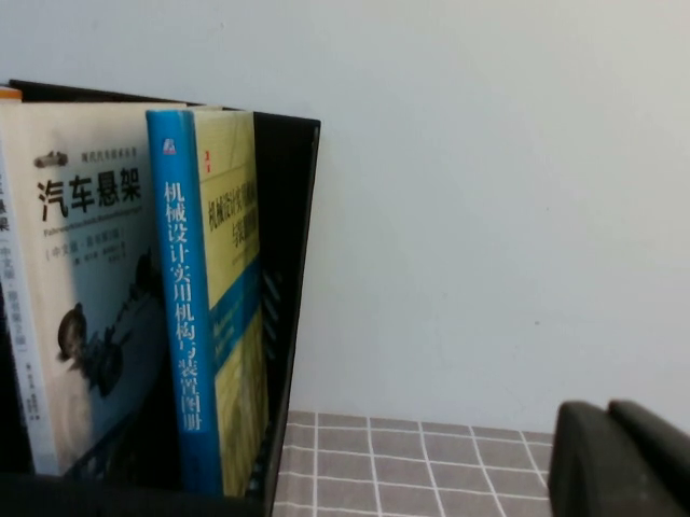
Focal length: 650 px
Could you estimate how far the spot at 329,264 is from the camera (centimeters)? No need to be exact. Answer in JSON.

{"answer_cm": 58}

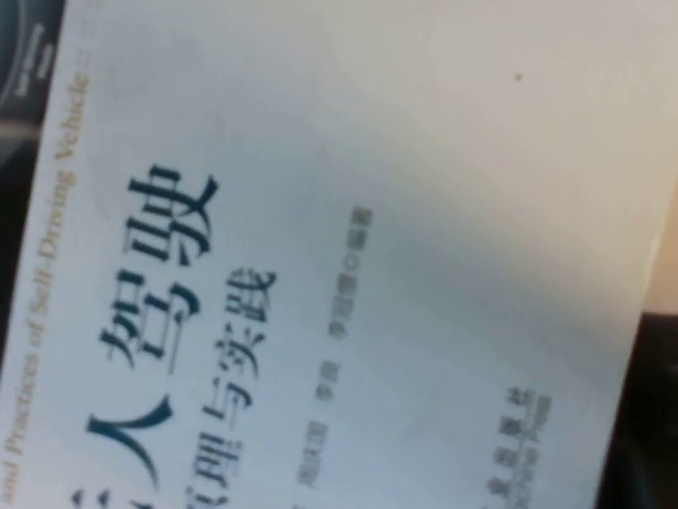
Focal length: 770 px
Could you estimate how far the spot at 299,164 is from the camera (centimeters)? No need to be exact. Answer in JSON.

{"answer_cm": 14}

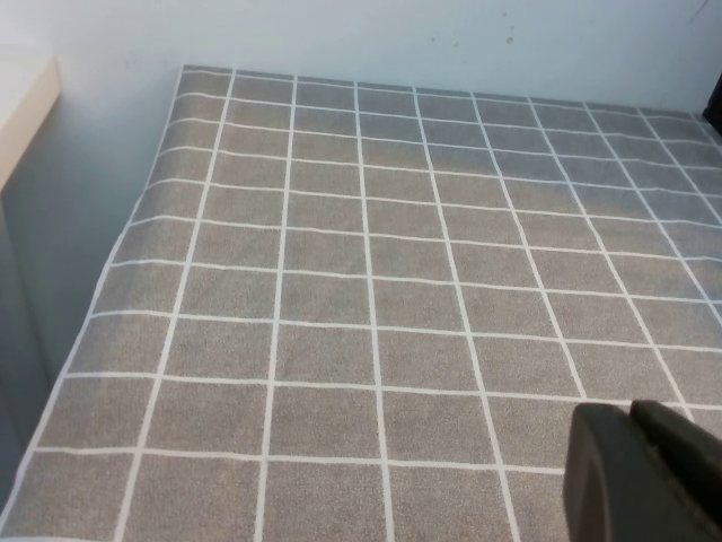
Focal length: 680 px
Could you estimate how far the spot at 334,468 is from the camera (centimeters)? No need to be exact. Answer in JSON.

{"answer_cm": 29}

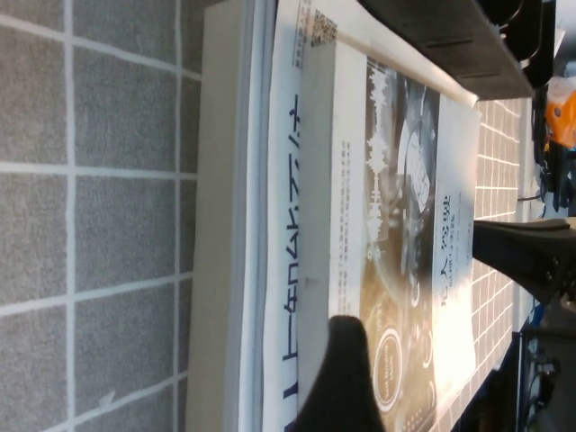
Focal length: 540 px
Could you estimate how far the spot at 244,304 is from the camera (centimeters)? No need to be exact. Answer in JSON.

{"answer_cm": 18}

